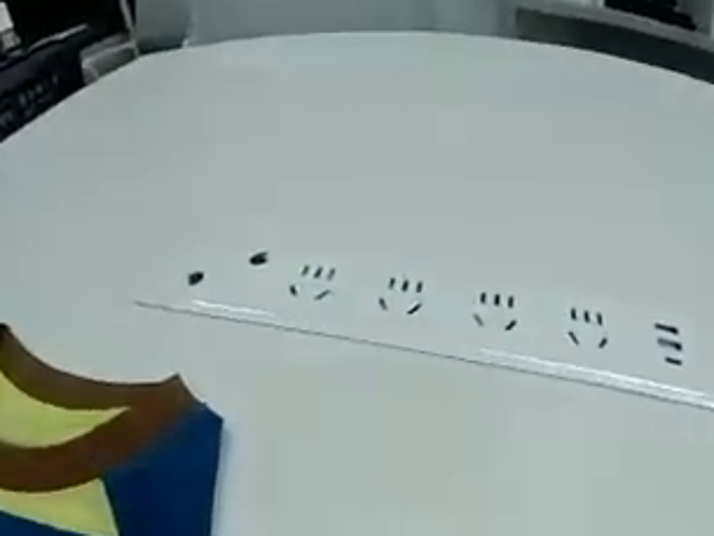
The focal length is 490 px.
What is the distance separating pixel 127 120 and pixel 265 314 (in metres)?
0.384

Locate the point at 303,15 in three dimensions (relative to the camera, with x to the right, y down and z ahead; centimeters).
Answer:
(-7.4, -44.8, 78.7)

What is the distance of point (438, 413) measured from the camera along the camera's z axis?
0.172 meters

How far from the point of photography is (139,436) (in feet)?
0.524

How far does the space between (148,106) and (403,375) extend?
0.474 meters

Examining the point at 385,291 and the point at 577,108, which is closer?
the point at 385,291

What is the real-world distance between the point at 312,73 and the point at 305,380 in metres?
0.429

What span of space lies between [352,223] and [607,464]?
17.7 centimetres

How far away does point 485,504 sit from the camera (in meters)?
0.143

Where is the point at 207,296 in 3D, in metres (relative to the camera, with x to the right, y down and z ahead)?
(-0.072, 0.013, 0.232)

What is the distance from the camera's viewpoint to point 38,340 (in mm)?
215

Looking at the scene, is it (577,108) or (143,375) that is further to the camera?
(577,108)

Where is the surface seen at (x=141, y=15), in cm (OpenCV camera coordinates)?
(-87.3, -116.7, 183.9)

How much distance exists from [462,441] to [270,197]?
196mm

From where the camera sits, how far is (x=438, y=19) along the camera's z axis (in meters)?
0.748

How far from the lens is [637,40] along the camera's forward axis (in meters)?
1.748

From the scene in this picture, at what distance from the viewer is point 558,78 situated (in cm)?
49.5

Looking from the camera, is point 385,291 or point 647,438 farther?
point 385,291

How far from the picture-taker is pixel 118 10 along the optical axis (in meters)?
1.982

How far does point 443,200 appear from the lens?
28.8 centimetres

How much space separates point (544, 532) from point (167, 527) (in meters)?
0.122

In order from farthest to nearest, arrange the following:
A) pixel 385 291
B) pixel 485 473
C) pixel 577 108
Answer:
pixel 577 108 > pixel 385 291 > pixel 485 473

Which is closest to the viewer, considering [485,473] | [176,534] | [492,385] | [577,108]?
[176,534]
